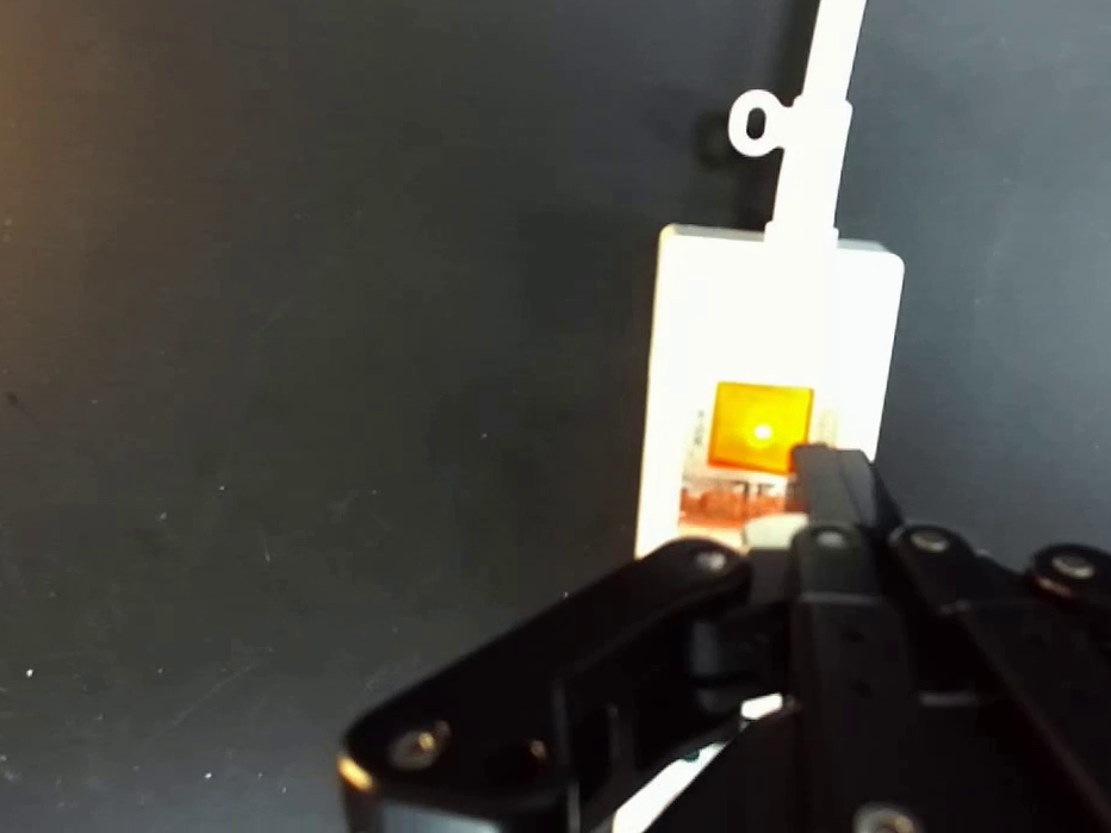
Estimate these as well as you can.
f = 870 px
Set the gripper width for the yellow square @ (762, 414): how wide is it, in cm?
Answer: It measures about 2.1 centimeters.
